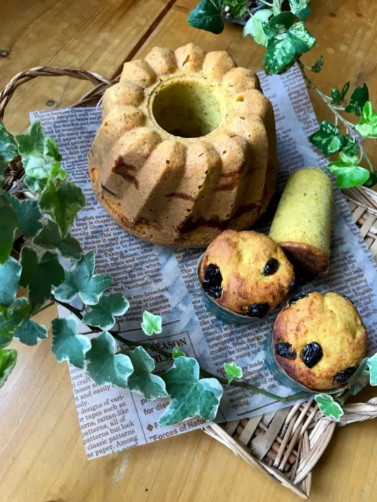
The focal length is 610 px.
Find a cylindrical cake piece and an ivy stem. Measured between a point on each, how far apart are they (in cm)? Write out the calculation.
Cylindrical cake piece: pixel (305, 219), depth: about 51.2 cm
Ivy stem: pixel (202, 372), depth: about 46.4 cm
Difference in the image plane: about 14.7 cm
Depth difference = 51.2 - 46.4 = 4.8 cm
Distance = sqrt(difference in the image plane^2 + depth difference^2) = sqrt(14.7^2 + 4.8^2) = 15.5 cm
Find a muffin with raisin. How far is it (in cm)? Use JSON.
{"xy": [319, 339], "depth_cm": 45.3}
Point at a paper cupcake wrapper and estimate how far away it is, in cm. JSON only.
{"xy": [284, 376], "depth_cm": 47.0}
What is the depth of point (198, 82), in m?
0.51
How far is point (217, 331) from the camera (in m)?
0.51
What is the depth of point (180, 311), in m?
0.51
